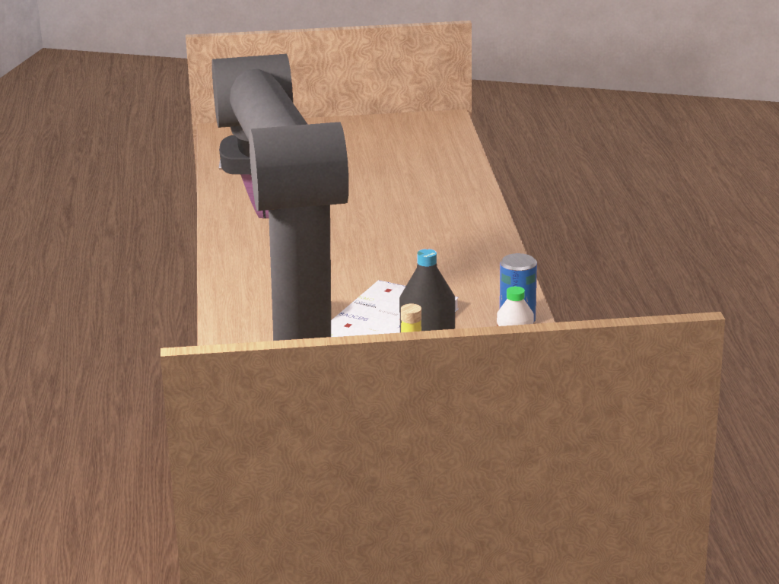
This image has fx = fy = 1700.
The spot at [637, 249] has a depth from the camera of 4.90 m.
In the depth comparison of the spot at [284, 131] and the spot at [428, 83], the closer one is the spot at [284, 131].
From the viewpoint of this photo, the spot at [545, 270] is 4.79 m away.
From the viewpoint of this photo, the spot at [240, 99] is 2.49 m away.
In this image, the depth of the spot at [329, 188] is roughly 2.15 m.
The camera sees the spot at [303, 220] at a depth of 2.19 m.
